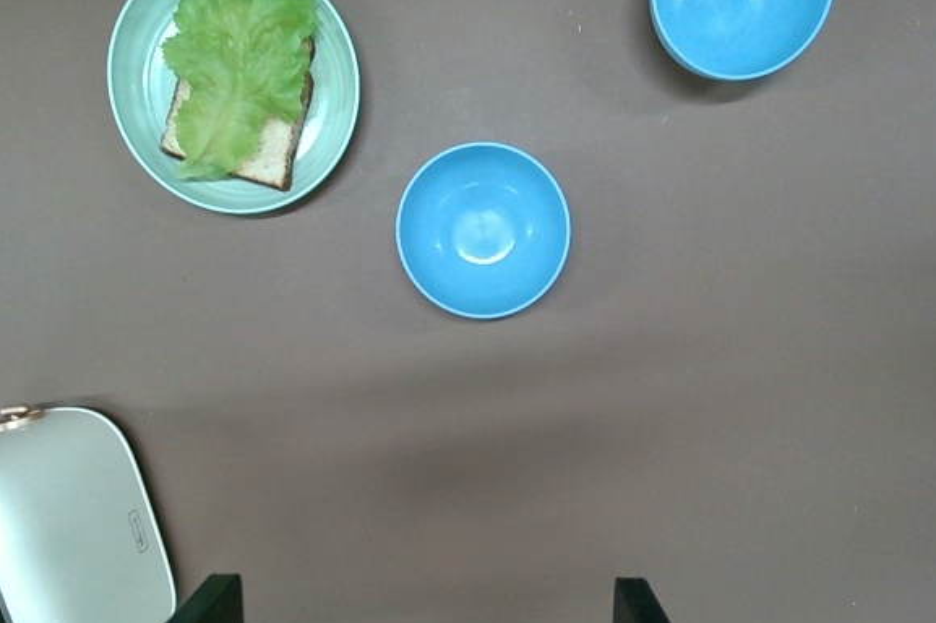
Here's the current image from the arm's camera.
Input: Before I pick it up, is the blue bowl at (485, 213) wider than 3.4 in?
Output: yes
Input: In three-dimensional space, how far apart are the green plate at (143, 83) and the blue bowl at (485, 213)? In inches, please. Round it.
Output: 12 in or so.
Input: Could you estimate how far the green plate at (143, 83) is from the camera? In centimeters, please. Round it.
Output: It's 51 cm away.
